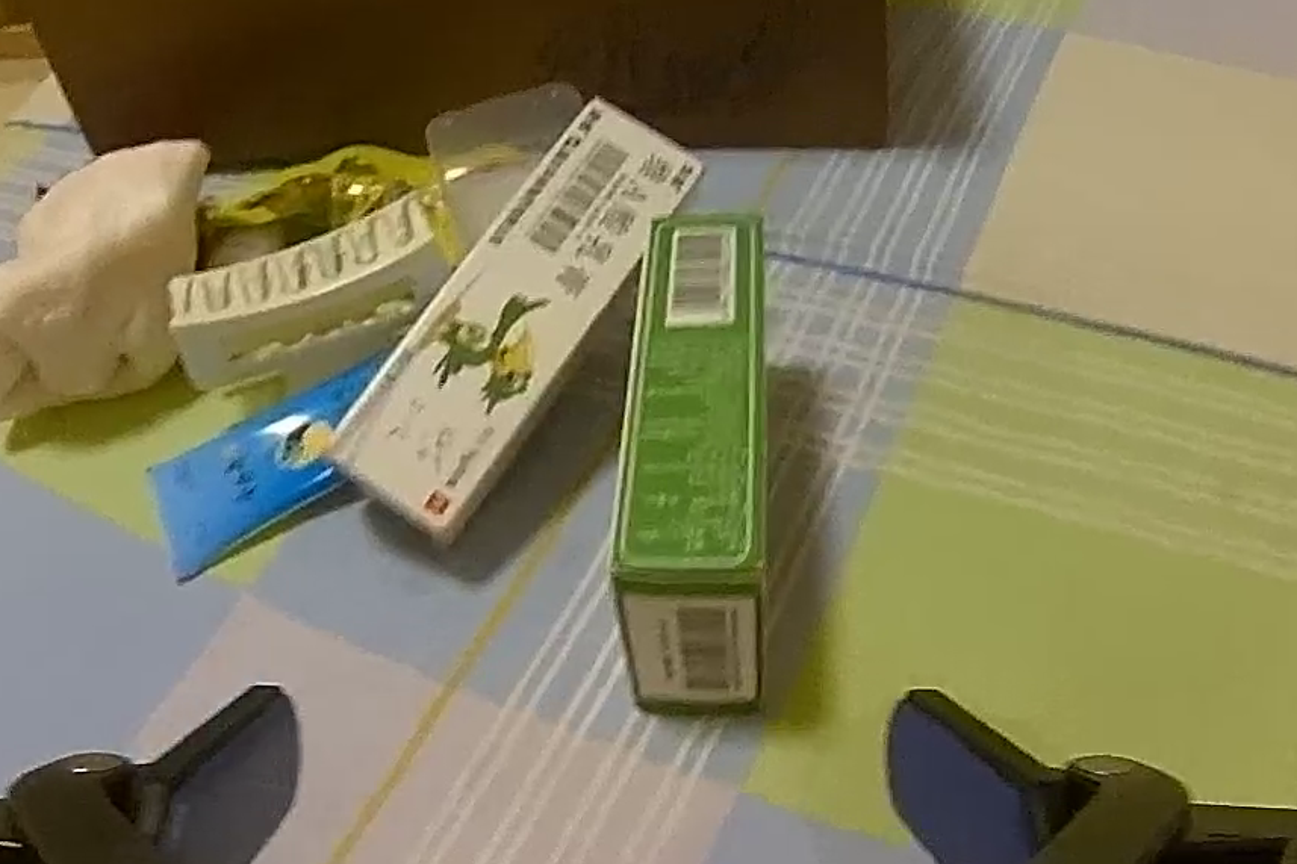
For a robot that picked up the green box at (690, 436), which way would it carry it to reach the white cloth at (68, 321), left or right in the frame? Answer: left
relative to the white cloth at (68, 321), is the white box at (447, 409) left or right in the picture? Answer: right
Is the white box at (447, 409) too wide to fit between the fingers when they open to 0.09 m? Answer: No
